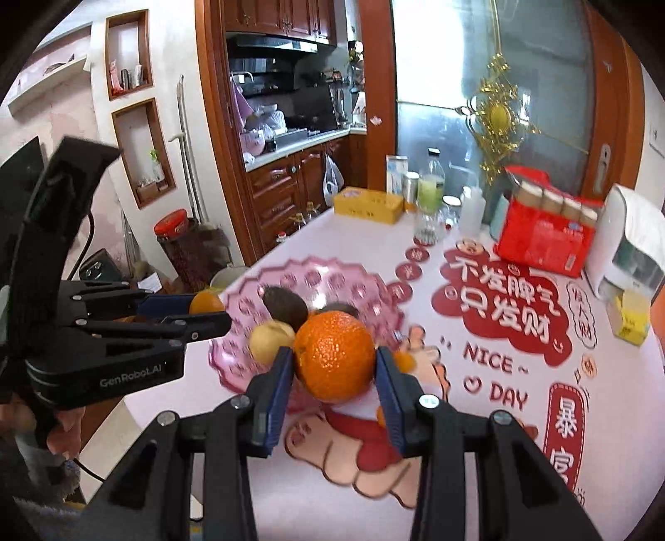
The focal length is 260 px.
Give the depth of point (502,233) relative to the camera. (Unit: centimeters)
50.1 centimeters
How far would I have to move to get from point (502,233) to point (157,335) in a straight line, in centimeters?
65.0 centimeters
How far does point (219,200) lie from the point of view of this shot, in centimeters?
123.9 centimeters
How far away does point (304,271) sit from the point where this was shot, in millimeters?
441 millimeters
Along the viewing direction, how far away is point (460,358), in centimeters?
34.7 centimeters
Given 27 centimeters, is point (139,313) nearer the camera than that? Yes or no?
Yes
